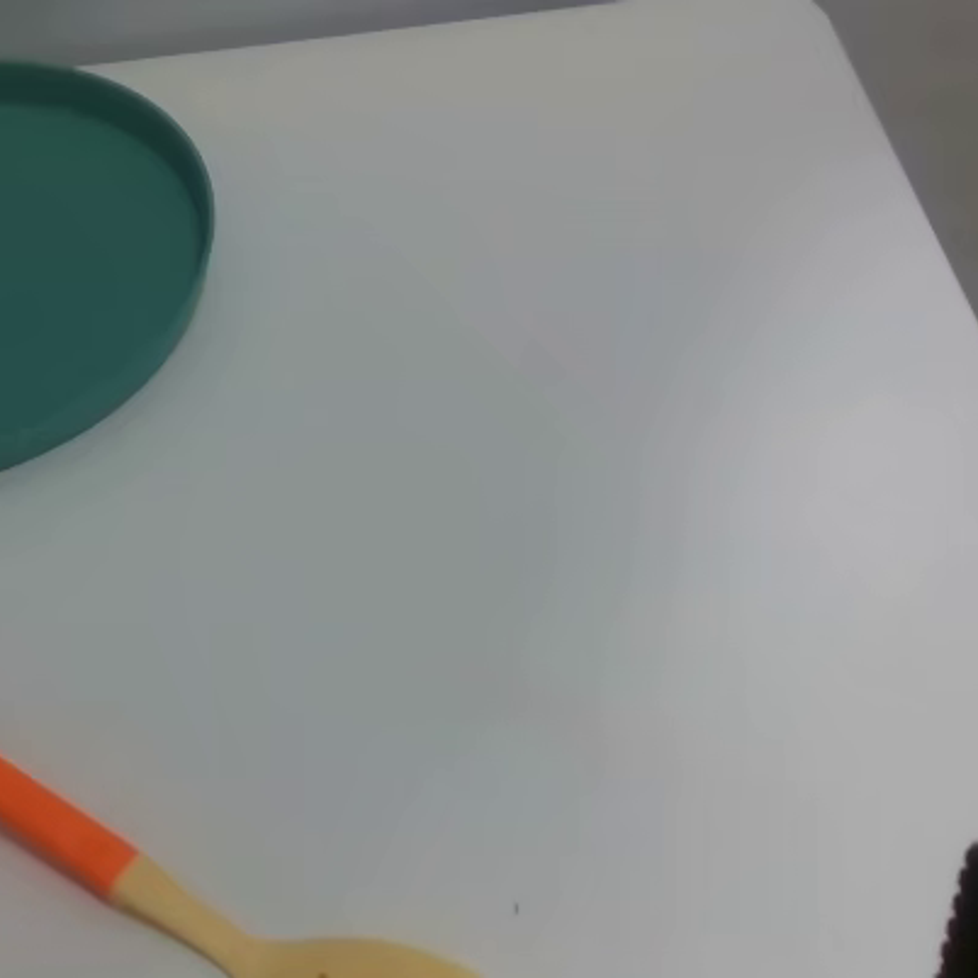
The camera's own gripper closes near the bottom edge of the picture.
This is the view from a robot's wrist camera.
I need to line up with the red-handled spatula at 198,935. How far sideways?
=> That's 1.0 in left.
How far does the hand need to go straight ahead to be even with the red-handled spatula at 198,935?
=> That'd be 9.0 in.
